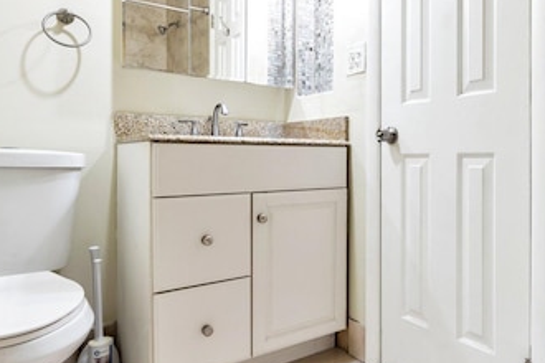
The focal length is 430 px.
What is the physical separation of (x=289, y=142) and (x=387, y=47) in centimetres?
49

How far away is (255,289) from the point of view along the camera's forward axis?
1.52 m

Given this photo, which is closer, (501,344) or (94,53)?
(501,344)

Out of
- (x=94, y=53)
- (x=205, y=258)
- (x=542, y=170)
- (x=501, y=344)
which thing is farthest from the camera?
(x=94, y=53)

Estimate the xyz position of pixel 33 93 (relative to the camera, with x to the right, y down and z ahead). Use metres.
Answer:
(-0.82, -0.32, 1.67)

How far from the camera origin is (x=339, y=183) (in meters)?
1.67

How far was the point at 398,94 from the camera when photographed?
1430 mm

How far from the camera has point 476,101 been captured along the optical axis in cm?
115

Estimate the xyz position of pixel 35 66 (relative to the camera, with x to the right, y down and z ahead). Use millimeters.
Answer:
(-811, -415, 1668)

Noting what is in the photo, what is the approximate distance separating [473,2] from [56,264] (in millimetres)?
1564

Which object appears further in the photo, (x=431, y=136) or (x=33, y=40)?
(x=33, y=40)

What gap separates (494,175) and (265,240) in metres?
0.79

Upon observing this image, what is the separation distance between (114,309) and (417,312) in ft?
3.79

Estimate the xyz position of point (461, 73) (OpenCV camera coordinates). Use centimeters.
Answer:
(58, -33, 121)

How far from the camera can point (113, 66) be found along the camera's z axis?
178cm

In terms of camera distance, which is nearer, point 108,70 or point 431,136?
point 431,136

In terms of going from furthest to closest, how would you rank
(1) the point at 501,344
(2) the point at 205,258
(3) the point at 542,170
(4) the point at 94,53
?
(4) the point at 94,53 → (2) the point at 205,258 → (1) the point at 501,344 → (3) the point at 542,170

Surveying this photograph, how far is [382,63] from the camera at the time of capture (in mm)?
1497

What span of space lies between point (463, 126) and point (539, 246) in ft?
1.35

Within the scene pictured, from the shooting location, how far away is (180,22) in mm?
1868

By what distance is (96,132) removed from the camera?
5.79ft

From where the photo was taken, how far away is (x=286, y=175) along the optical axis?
61.0 inches

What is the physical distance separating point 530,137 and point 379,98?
0.62 m
